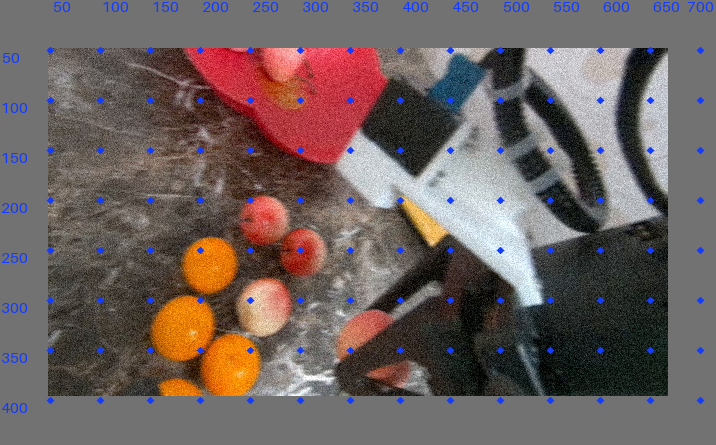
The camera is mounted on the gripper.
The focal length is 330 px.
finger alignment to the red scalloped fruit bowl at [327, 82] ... Right 0.009 m and up 0.034 m
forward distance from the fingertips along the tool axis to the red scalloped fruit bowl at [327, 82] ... 0.358 m
